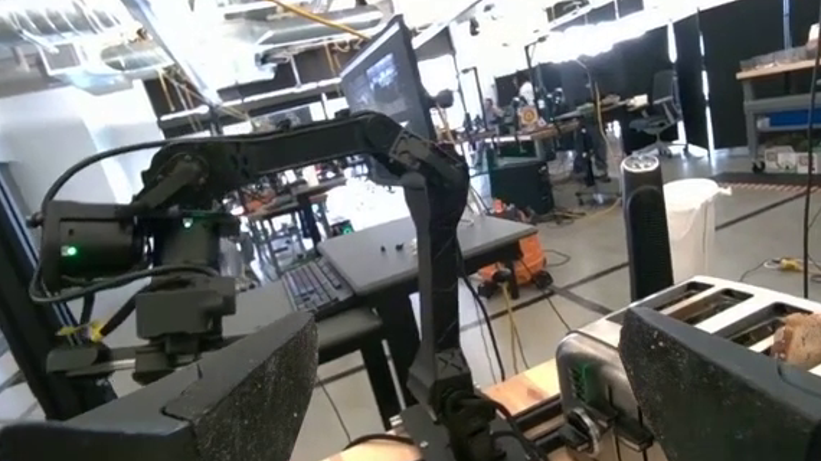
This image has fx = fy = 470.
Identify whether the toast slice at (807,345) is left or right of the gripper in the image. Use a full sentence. Measured against the claw, the toast slice at (807,345) lies right.
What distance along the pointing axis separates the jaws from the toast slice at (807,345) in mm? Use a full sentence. The axial distance from the jaws to the toast slice at (807,345) is 256 mm.
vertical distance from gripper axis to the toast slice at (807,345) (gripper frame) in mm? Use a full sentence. Looking through the wrist camera, the vertical separation between the gripper's forward line and the toast slice at (807,345) is 174 mm down.
